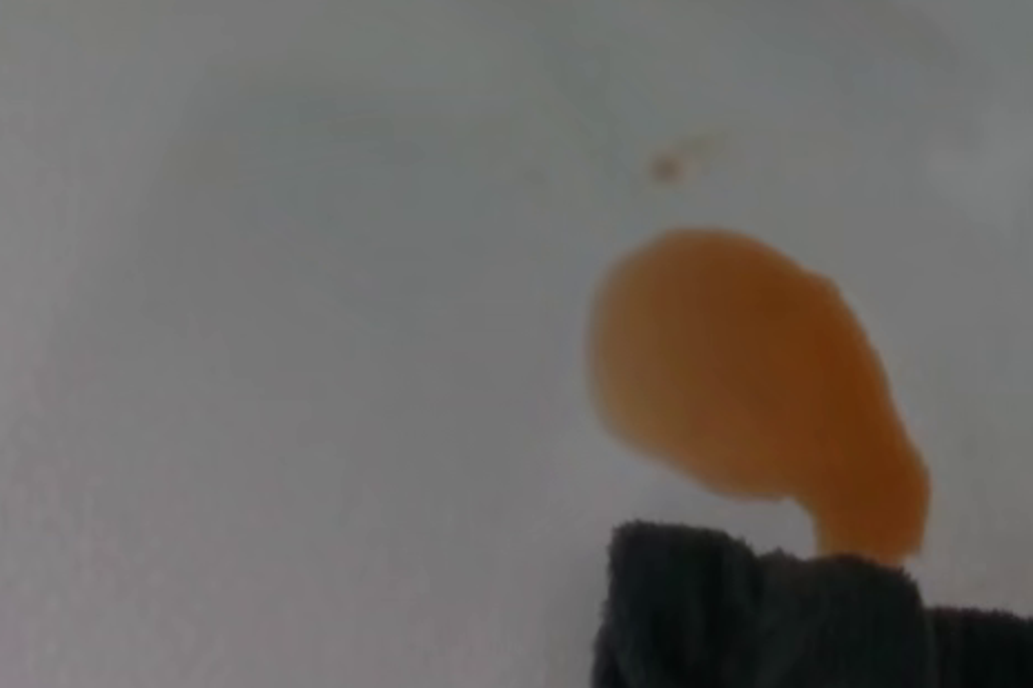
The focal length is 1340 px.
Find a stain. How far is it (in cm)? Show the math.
Pixel: (733, 366)
Edges: (599, 290), (928, 473)
Size in the image = √((928 − 599)² + (473 − 290)²) = 376 px
Actual size ≈ 6.5 cm
Depth = focal length × actual size ÷ size in the image = 1340 × 6.5 ÷ 376 = 23.2 cm
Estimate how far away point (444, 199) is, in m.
0.240
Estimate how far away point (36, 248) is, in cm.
21.9
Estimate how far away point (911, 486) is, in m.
0.233
